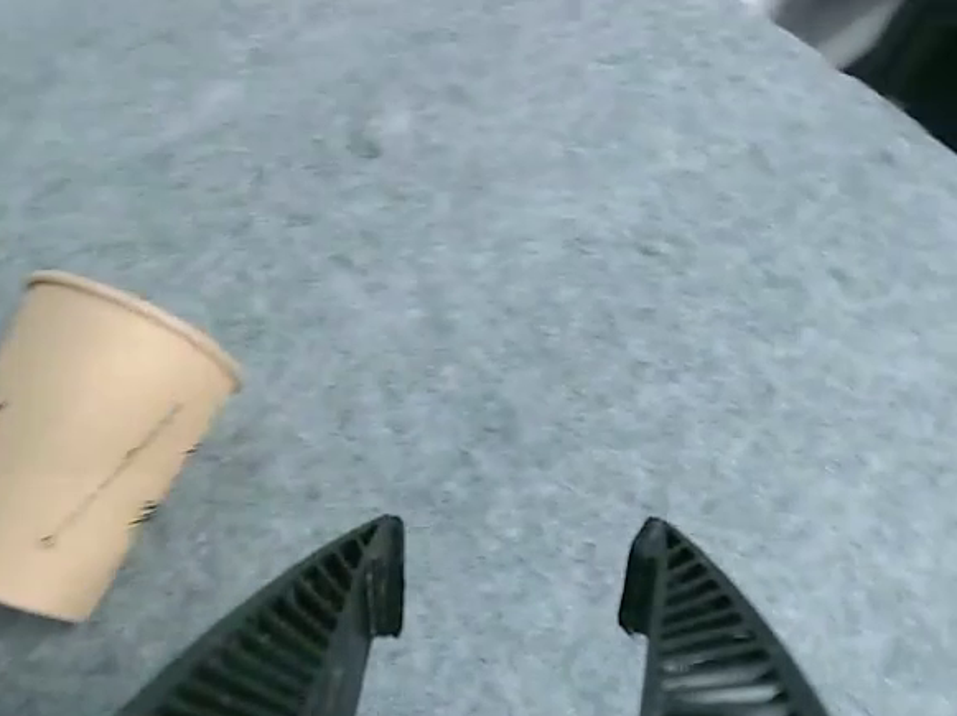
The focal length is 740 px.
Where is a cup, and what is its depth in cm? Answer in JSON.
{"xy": [70, 443], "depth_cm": 19.7}
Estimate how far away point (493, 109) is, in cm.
34.2
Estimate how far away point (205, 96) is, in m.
0.335
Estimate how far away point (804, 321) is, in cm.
30.1
